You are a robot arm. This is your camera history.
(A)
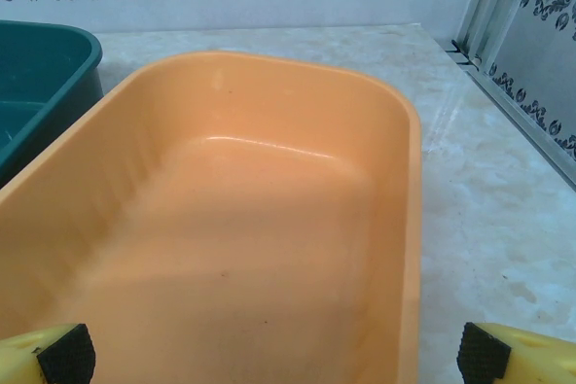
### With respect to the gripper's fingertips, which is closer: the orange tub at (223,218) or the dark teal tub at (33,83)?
The orange tub.

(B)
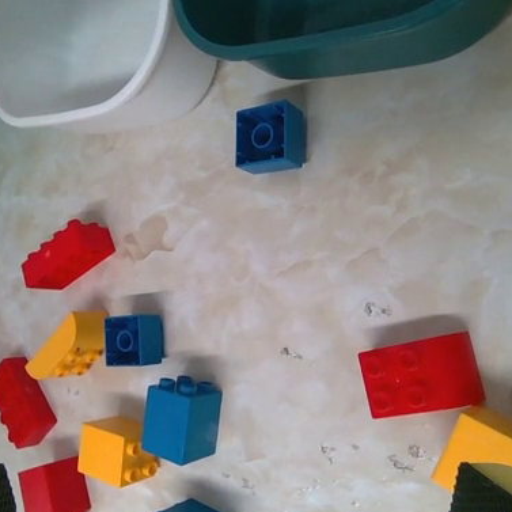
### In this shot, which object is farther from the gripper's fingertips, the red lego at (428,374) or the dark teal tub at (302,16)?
The dark teal tub.

